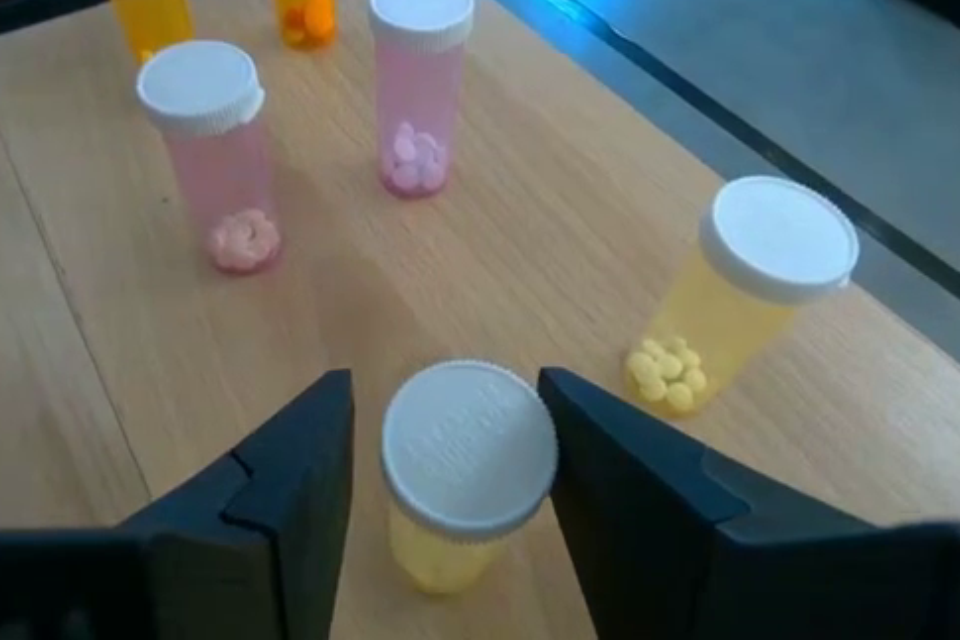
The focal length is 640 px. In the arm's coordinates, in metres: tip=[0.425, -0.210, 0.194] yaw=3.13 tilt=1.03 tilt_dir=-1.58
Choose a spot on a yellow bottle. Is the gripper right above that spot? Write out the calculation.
Yellow bottle: at (466, 472)
Spot straight below the gripper: (456, 392)
Gap right in the picture ≈ -0.001 m
Gap up in the picture ≈ -0.019 m
Picture right, in the arm's axes = (cos(yaw), sin(yaw)) = (cos(3.13), sin(3.13)) = (-1.000, 0.012)
Picture up, in the arm's axes = (-sin(yaw), cos(yaw)) = (-0.012, -1.000)
Move = gap right × picture right + gap up × picture up = -0.001 × (-1.000, 0.012) + (-0.019) × (-0.012, -1.000) = (0.001, 0.019) m
Goal = tip + move = (0.425, -0.210) + (0.001, 0.019) = (0.426, -0.191) m
Distance to move = √(0.001² + 0.019²) = 0.019 m
Lined up (within 0.02 m)? 0.019 < 0.02, so yes
